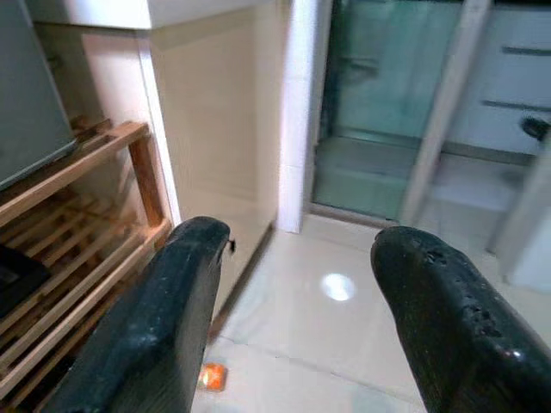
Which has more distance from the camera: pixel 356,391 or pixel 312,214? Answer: Pixel 312,214.
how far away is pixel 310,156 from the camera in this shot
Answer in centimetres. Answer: Approx. 111.8 centimeters.
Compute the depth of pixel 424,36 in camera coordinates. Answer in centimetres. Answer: Approx. 91.6 centimeters.
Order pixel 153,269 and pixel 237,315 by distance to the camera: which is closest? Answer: Pixel 153,269.
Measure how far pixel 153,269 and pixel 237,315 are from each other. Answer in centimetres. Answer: Approx. 92.1 centimeters.
